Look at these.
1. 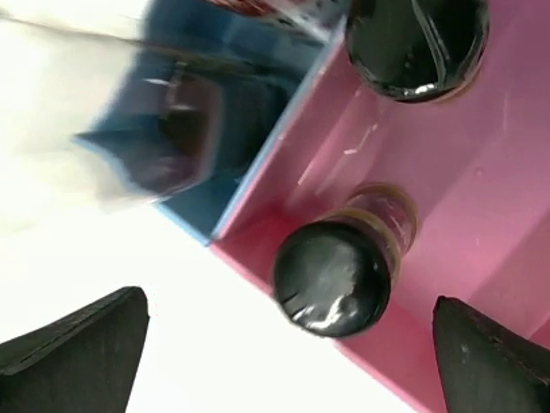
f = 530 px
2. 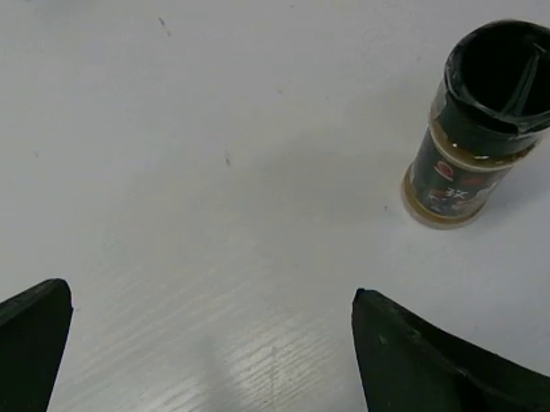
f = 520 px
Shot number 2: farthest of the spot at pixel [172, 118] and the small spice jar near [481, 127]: The spot at pixel [172, 118].
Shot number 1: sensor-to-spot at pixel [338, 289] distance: 17.1 cm.
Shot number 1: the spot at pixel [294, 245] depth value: 17.6 cm.
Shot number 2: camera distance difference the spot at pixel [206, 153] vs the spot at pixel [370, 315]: 15.6 cm.
